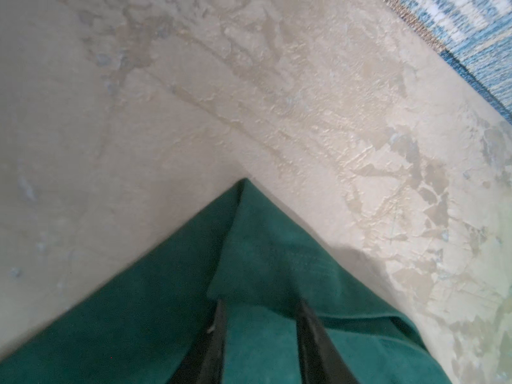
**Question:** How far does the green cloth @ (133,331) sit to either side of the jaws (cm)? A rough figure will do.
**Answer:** Left: 5 cm

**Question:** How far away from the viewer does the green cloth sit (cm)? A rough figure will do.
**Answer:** 8 cm

